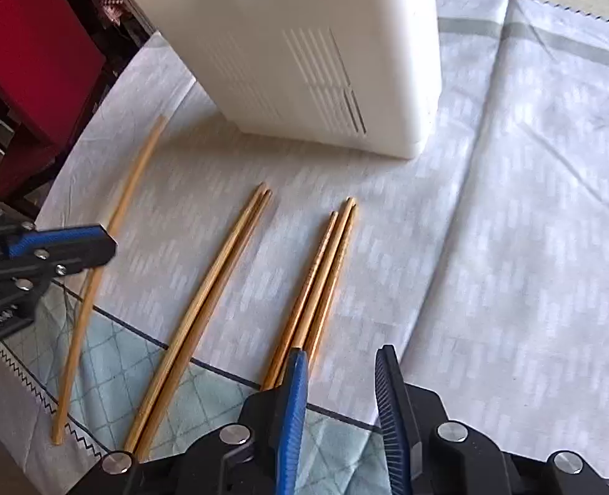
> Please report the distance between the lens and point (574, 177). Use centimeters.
17.5 centimeters.
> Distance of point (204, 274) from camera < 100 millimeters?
No.
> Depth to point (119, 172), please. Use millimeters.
302 millimeters.
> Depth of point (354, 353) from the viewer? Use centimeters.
18.2 centimeters.
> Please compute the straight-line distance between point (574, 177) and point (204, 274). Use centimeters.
22.6 centimeters.
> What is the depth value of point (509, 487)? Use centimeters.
6.3 centimeters.
